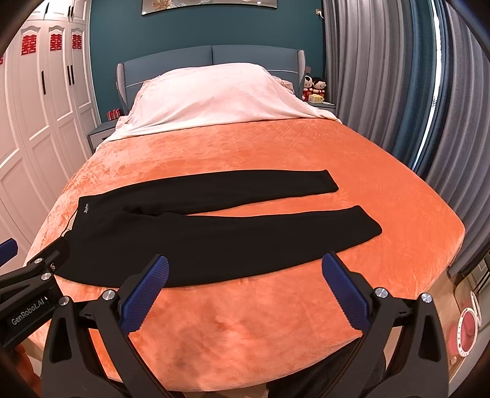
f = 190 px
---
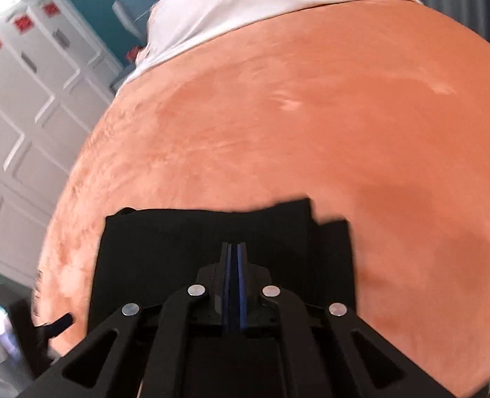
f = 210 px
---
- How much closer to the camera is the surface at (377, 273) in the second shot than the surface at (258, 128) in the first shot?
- 34.8 inches
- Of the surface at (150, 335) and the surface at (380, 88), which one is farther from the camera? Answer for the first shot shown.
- the surface at (380, 88)
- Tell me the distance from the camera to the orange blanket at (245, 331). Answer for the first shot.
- 10.6 inches
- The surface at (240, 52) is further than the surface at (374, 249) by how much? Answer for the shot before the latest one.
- 43.1 inches
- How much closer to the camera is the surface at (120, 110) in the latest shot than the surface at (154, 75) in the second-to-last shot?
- 27.5 inches
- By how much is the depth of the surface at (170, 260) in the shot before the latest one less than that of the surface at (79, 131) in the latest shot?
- 33.0 inches
